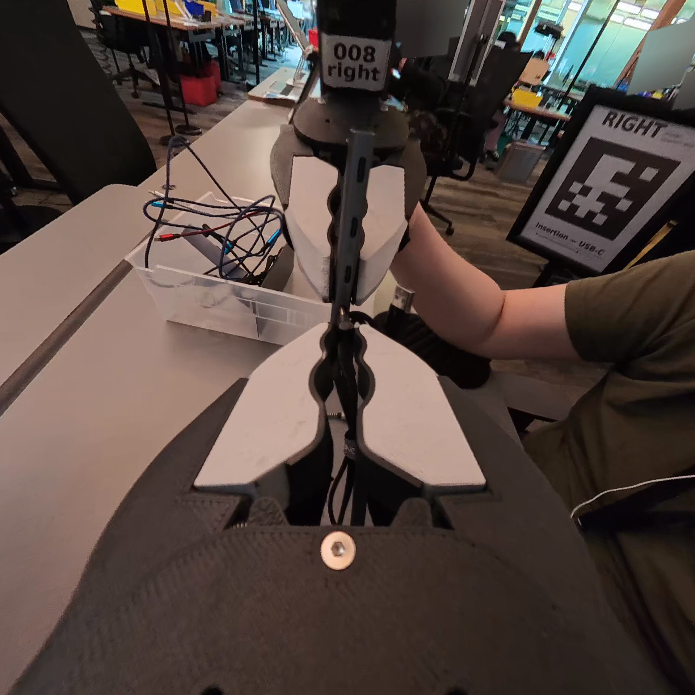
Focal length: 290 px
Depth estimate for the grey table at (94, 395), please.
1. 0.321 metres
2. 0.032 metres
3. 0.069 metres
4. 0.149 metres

1

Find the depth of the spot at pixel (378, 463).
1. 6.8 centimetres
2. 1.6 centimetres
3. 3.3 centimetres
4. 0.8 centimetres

1

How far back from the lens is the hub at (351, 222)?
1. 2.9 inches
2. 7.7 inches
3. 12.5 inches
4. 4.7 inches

4

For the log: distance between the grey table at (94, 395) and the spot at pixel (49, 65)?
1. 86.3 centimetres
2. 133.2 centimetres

1

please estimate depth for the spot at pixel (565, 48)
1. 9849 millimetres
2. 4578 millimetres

2

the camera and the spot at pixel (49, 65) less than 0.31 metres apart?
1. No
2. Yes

1

